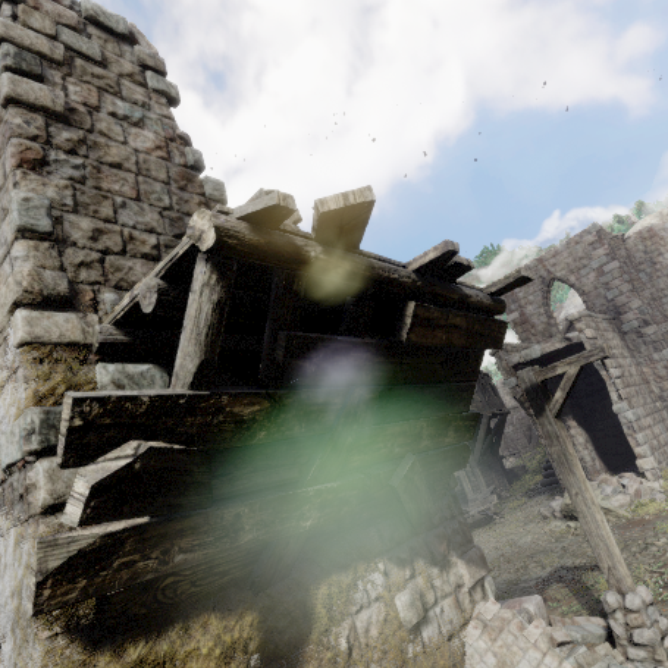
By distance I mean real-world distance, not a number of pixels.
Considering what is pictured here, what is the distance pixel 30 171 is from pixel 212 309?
286 centimetres

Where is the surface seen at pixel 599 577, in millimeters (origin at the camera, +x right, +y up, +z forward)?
(6127, -5602, 10977)

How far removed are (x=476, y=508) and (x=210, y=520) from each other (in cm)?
2271

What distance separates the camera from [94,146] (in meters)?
5.41

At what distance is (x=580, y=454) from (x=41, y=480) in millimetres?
22532

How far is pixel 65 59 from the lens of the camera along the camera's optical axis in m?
5.66

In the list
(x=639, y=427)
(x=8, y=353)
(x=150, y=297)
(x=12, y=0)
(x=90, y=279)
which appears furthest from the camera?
(x=639, y=427)

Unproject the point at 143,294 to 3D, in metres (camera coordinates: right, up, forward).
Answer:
(-1.62, 0.34, 3.98)

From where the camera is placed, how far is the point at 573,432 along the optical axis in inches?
848

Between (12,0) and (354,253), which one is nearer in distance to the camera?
(354,253)

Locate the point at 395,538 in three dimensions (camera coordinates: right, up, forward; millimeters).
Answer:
(802, -2642, 6182)

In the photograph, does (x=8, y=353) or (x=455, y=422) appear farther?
(x=455, y=422)

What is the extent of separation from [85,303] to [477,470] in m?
28.5

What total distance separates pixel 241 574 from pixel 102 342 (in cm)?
249

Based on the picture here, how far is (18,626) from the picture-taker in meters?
3.52

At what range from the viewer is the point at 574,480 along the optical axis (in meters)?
7.62

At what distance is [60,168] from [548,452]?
65.4 feet

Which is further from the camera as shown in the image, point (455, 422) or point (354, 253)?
point (455, 422)

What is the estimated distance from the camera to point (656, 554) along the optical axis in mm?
11135

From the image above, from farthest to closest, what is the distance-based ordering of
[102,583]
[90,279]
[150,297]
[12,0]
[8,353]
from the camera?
[12,0], [90,279], [8,353], [150,297], [102,583]

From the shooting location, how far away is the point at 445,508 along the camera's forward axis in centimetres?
725

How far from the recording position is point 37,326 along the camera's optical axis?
407 cm

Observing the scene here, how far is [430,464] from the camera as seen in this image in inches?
258
